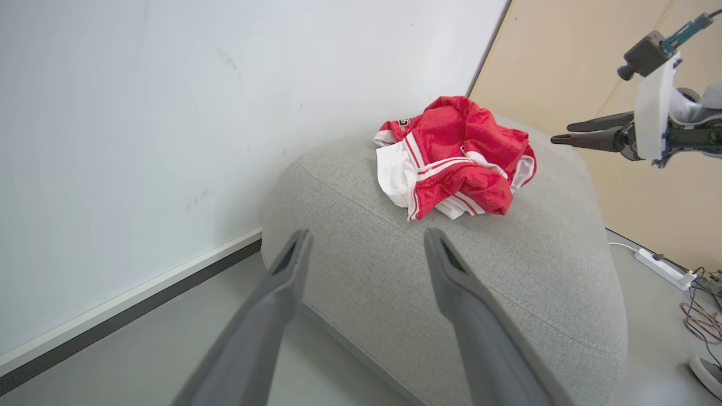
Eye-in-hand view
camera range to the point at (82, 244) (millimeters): 346
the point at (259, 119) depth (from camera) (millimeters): 497
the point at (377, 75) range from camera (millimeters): 748
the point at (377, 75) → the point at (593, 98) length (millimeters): 1074
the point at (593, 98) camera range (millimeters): 1170
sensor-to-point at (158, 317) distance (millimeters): 491
